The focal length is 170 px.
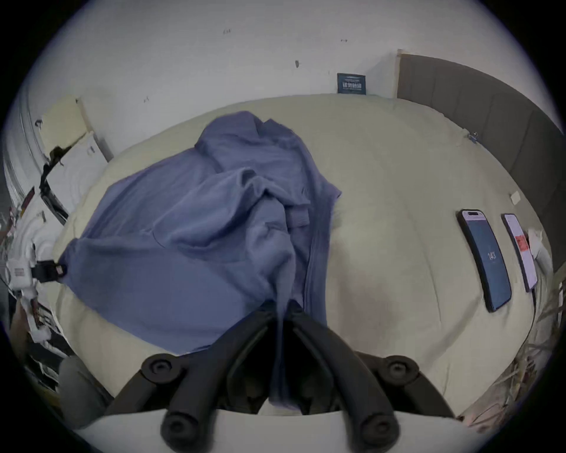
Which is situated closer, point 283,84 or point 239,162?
point 239,162

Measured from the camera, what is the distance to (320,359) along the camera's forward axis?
0.05 m

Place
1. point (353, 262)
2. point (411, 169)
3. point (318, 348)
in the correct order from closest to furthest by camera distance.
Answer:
point (318, 348), point (353, 262), point (411, 169)

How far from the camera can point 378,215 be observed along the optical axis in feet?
0.53

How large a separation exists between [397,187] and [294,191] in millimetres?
137

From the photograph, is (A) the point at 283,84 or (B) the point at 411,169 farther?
(A) the point at 283,84

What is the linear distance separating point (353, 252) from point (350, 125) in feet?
1.01

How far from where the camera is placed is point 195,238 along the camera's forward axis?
16.9 centimetres

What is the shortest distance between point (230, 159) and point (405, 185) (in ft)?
0.86

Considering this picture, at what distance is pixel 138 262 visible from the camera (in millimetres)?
168

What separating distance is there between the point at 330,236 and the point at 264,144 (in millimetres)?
200

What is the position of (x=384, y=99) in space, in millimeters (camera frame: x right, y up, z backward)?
(478, 600, -543)

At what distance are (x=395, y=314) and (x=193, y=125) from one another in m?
0.84

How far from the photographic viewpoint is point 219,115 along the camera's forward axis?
0.59 meters

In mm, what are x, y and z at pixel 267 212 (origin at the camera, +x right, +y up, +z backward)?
(-16, 15, -171)

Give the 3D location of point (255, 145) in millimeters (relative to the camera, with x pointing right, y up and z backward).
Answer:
(-48, 137, -261)

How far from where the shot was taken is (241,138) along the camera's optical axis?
0.27 metres

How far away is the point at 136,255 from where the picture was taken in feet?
0.57

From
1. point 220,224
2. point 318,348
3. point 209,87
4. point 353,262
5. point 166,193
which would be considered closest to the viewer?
point 318,348

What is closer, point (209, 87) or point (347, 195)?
point (347, 195)

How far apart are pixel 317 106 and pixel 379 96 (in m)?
0.60

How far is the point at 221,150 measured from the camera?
258 mm

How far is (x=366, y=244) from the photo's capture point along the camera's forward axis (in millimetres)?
146
